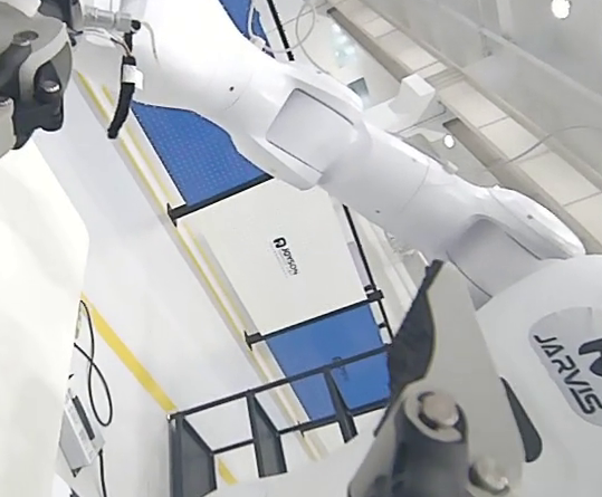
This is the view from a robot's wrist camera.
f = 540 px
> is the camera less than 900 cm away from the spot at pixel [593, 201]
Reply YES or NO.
YES
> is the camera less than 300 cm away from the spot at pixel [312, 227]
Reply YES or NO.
NO
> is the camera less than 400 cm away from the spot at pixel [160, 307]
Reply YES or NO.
YES
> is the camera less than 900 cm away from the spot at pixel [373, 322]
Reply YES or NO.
YES
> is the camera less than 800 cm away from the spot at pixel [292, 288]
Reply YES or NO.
YES
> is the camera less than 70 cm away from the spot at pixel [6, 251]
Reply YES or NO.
YES
